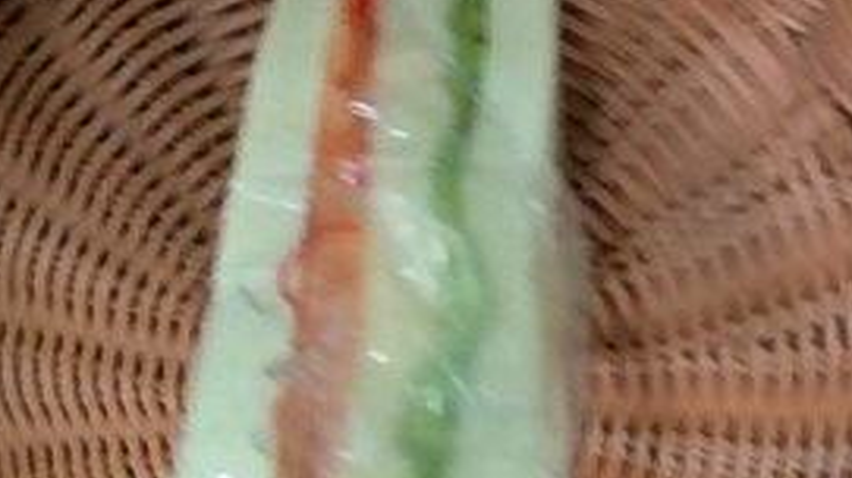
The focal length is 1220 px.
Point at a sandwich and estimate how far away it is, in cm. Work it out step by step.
Pixel: (381, 378)
Edge pixels: (197, 358), (573, 431)
Span in pixels = √((573 − 197)² + (431 − 358)²) = 383 px
Actual span ≈ 5.5 cm
Distance = focal length × actual span ÷ span in pixels = 1220 × 5.5 ÷ 383 = 17.5 cm
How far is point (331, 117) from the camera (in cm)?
18.8
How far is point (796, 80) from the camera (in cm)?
23.0
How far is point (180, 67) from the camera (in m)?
0.244
